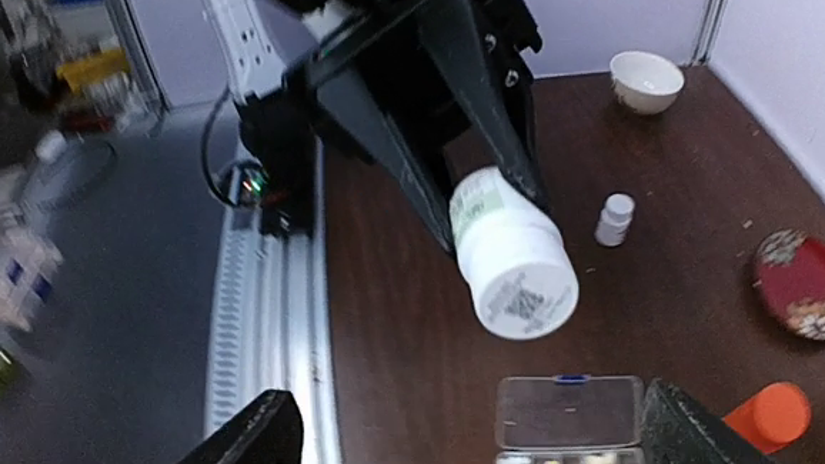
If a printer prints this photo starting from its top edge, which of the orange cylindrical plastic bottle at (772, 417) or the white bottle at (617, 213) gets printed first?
The white bottle.
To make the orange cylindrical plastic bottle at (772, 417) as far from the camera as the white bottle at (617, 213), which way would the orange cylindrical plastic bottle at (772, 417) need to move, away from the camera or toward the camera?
Away from the camera.
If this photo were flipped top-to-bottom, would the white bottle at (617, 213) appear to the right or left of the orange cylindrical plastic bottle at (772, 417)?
Left.
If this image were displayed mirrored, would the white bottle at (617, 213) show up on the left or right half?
Left.
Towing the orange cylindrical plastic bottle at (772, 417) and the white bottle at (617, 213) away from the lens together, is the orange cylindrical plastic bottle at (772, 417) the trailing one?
Yes.
